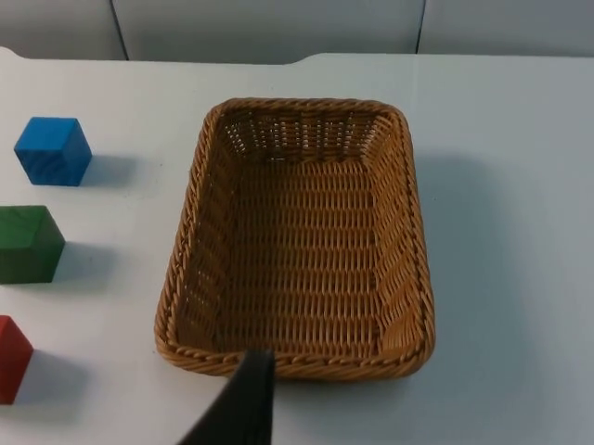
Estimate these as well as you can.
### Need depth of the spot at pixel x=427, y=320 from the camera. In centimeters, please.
41.1 centimeters

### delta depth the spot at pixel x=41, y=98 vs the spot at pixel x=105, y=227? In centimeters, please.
14.1 centimeters

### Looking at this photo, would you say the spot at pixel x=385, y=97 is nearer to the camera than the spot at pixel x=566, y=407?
no

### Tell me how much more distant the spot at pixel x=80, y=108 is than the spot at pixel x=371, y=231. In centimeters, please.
14.5 centimeters

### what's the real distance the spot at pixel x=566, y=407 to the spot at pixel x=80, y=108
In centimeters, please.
60.0 centimeters

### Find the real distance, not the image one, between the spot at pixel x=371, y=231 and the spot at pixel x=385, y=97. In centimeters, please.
22.6 centimeters

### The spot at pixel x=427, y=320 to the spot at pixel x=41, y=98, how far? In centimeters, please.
54.9 centimeters

